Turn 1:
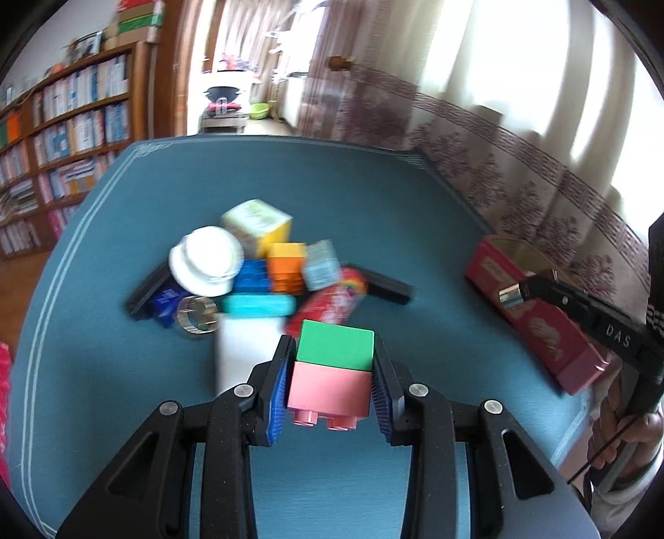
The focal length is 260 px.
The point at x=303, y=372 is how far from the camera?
9.3 cm

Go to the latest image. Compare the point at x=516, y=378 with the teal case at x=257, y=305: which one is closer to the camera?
The teal case at x=257, y=305

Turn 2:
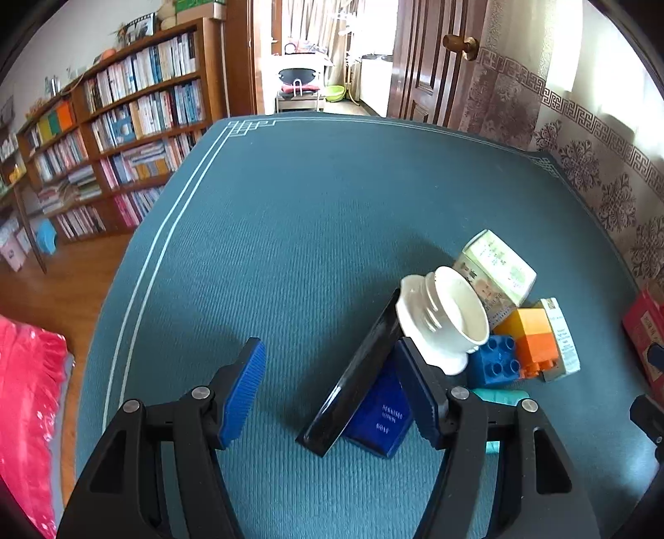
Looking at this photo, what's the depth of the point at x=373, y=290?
17.1 cm

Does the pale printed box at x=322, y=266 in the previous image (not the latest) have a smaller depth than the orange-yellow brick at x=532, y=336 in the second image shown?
No

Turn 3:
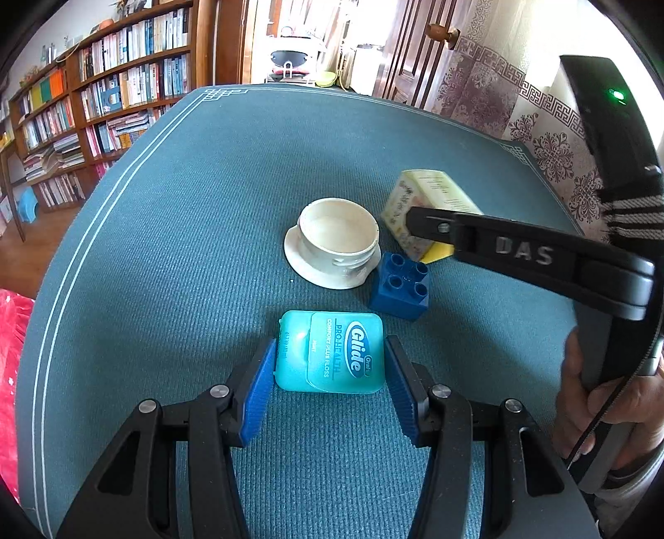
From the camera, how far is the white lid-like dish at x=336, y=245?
14.4 cm

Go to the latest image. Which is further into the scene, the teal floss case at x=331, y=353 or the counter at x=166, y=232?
The counter

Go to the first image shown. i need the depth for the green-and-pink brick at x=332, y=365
9.6 cm

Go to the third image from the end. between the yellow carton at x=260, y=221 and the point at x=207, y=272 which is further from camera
The yellow carton at x=260, y=221

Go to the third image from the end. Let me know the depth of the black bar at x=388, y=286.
25.1 cm

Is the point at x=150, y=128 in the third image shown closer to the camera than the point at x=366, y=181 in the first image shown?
Yes

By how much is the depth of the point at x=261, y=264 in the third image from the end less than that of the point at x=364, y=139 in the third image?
4.8 cm

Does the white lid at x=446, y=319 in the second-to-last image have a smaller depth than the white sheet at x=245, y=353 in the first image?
Yes

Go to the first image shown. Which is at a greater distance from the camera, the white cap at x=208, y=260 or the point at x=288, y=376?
The white cap at x=208, y=260

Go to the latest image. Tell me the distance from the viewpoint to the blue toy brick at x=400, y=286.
13.3 cm

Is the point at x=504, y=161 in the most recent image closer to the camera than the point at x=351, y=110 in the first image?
Yes

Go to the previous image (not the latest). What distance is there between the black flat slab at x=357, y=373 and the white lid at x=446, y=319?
5.1 cm

